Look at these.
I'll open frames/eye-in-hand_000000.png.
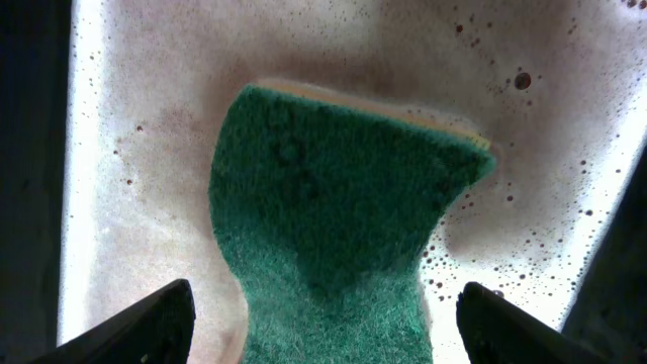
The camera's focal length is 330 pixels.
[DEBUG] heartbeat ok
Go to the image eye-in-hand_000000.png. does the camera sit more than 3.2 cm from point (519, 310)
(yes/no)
yes
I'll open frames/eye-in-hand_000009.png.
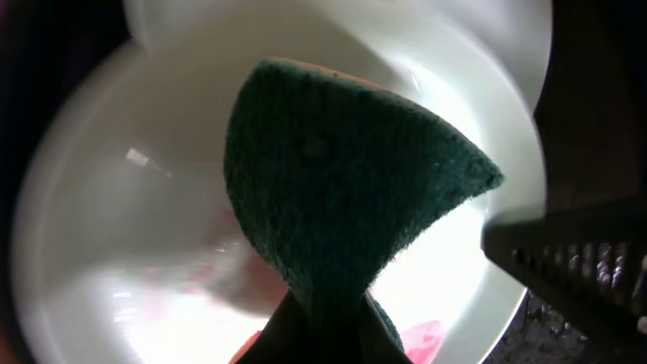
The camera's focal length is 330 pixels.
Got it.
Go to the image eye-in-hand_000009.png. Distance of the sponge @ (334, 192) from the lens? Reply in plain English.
Seen from the camera, the sponge @ (334, 192) lies at a depth of 7.5 cm.
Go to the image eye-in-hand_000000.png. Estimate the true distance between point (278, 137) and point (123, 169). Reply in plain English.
The distance from point (278, 137) to point (123, 169) is 6.2 cm.
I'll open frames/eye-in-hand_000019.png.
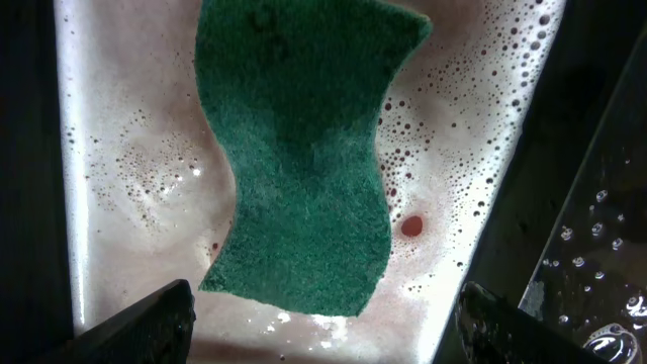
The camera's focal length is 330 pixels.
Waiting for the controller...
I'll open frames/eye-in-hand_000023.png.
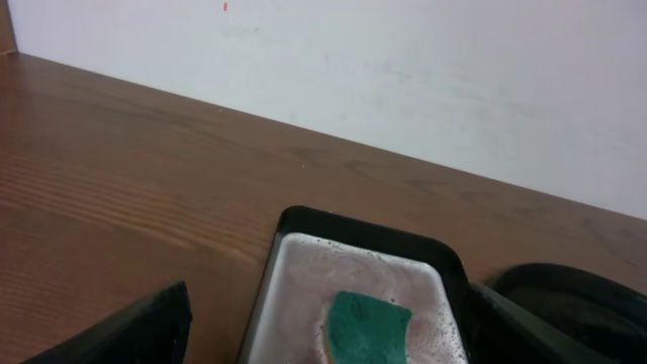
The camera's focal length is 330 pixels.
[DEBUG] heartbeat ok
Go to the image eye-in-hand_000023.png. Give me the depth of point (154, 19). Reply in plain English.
Point (154, 19) is at a depth of 50.8 cm.
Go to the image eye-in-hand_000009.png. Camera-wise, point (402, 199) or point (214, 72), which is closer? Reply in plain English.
Weighing point (402, 199) against point (214, 72) for camera distance, the nearer is point (402, 199).
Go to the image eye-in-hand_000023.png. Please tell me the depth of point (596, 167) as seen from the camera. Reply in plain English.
The distance between the lens and point (596, 167) is 61.1 cm.
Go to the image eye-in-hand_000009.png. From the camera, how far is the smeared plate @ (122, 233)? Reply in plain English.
In camera coordinates, the smeared plate @ (122, 233) has a depth of 10.9 cm.
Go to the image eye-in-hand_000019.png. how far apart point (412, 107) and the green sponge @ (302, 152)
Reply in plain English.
Measured point to point, point (412, 107) and the green sponge @ (302, 152) are 5.0 cm apart.
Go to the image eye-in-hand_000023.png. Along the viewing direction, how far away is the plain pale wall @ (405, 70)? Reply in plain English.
Seen from the camera, the plain pale wall @ (405, 70) lies at a depth of 53.3 cm.
